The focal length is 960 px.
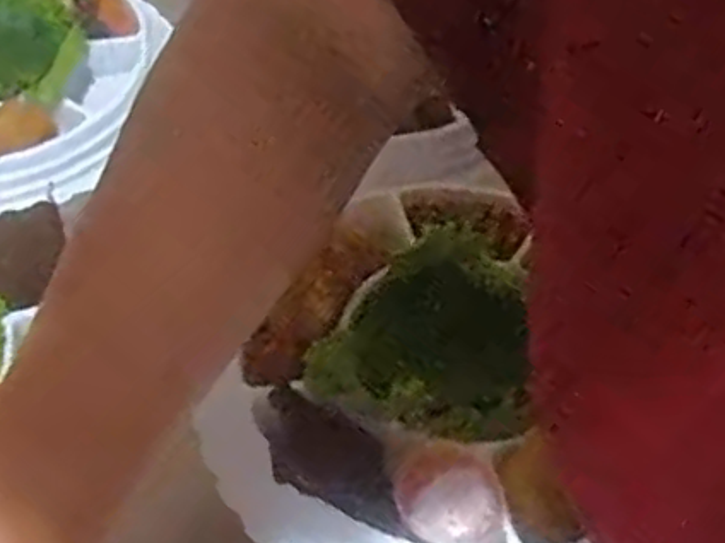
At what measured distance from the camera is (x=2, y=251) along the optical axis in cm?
45.3

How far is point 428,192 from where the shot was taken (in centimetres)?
48.8

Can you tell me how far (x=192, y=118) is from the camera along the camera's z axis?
0.32 metres

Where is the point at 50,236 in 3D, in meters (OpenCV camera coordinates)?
(-0.154, -0.017, 0.458)

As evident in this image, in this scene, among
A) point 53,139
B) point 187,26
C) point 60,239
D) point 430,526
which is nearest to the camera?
point 187,26

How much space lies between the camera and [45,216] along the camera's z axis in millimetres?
459

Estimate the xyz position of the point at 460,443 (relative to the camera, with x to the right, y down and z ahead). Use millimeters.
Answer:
(38, 68, 394)

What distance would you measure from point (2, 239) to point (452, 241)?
21.8 cm

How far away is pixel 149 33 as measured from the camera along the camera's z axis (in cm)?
57.0

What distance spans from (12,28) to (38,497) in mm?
387

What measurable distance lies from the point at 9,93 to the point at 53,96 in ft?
0.09

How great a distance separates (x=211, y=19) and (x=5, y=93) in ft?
0.80

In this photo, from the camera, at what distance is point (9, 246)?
0.45 m

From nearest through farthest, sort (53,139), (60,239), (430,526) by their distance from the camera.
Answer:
(430,526)
(60,239)
(53,139)

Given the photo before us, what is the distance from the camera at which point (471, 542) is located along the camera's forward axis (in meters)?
0.37

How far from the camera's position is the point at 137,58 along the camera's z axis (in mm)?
561

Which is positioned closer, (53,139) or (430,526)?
(430,526)

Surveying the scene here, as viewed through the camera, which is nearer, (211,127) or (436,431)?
(211,127)

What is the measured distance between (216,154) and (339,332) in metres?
0.13

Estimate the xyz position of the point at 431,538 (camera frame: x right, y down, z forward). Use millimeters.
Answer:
(25, 100, 373)

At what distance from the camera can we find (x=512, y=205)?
0.49 meters

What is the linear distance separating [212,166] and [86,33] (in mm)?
277
